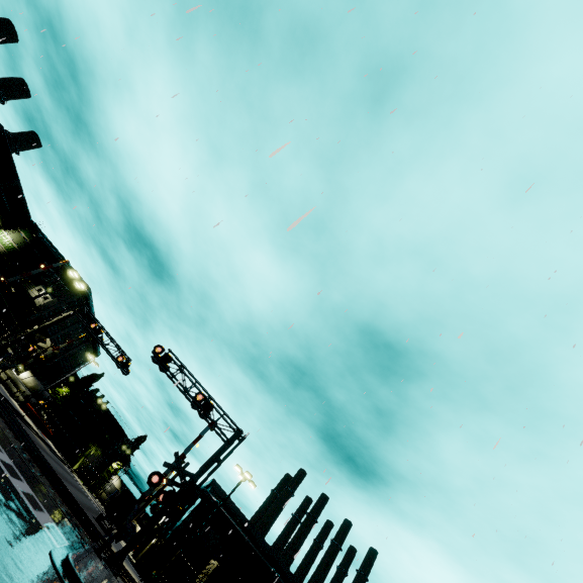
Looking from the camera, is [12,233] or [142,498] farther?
[12,233]

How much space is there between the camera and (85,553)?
11.2 meters

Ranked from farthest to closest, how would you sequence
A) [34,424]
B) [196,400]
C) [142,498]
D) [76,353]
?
[76,353] > [34,424] > [196,400] > [142,498]

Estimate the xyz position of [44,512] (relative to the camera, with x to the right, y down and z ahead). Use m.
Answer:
(-9.31, 8.28, 11.64)

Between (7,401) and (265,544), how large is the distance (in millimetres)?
30927

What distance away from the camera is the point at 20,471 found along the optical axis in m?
12.8

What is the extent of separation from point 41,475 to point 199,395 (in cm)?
886

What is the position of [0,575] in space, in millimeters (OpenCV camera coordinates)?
(-4757, 4603, 5008)

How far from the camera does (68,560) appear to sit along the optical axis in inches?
331

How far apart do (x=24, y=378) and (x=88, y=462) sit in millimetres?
34266

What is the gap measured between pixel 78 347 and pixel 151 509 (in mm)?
44059

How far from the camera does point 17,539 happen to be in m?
6.93

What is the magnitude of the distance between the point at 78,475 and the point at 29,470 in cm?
7332

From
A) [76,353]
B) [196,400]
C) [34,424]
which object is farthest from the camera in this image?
[76,353]

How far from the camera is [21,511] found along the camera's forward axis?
8.78 meters

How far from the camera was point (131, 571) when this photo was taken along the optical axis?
25660mm

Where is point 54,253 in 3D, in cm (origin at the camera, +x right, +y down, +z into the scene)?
(-3639, -574, 4760)

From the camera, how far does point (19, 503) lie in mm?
9176

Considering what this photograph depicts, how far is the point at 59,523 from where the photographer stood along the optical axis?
41.7 ft

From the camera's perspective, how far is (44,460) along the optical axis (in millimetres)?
22025

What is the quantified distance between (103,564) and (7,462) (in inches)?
252
